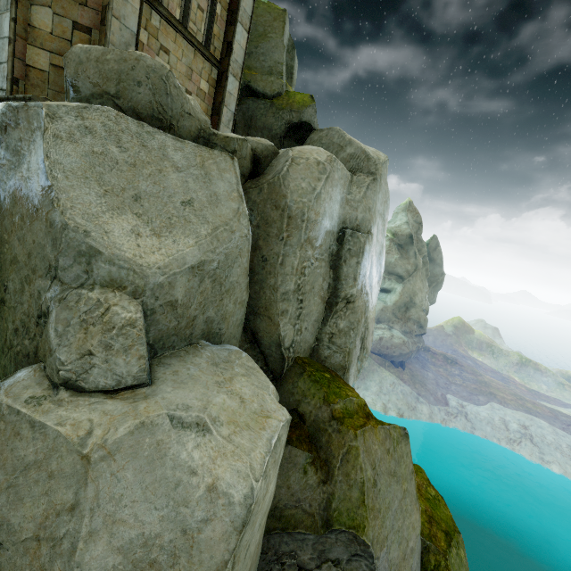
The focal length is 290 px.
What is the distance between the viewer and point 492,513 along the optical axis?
30.6m

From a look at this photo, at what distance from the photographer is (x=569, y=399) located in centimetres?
5422

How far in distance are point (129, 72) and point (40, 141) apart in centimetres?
258

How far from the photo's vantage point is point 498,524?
3009 centimetres

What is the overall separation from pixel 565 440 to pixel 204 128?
56966 millimetres

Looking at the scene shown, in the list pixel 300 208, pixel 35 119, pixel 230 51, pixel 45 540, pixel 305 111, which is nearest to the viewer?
pixel 45 540

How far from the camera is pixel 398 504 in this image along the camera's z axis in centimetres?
779

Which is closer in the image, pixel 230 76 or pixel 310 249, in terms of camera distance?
pixel 310 249

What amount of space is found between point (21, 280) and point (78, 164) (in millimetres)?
2164

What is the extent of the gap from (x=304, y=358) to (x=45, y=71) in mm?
10217

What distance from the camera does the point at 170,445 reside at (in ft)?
12.4

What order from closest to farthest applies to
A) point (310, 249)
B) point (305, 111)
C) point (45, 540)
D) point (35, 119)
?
point (45, 540)
point (35, 119)
point (310, 249)
point (305, 111)

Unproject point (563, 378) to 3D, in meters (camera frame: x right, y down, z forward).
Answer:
(63.15, 21.19, 64.88)

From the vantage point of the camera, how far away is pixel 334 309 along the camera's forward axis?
1010 centimetres

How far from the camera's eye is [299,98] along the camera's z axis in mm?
13719

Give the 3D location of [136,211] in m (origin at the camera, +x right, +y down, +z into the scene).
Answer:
(-2.71, -1.33, 5.18)

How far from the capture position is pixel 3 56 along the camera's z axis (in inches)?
258

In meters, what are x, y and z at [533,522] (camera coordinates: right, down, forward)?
(25.59, 24.40, 29.41)

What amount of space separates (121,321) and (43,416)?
148 cm

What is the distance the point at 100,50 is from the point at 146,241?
171 inches

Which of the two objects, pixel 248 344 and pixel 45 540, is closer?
pixel 45 540

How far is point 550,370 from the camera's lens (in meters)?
61.5

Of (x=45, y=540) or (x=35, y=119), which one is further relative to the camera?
(x=35, y=119)
